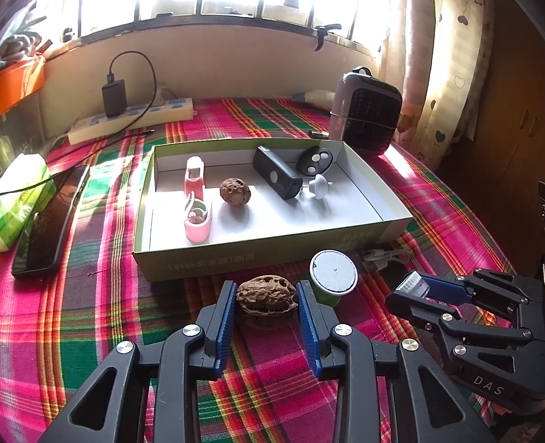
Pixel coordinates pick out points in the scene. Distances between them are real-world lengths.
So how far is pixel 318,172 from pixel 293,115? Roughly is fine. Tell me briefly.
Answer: About 26 centimeters apart.
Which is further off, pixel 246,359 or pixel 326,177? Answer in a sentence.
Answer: Pixel 326,177 is the farther one.
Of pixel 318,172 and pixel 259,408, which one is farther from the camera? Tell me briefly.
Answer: pixel 318,172
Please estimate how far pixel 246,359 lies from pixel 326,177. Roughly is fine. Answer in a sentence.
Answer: It's about 22 centimeters.
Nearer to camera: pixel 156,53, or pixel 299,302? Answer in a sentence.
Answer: Pretty sure it's pixel 299,302.
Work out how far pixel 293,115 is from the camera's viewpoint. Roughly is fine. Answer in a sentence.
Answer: I'd estimate 45 centimeters.
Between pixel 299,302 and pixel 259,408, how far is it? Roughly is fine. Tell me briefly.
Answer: roughly 7 centimeters
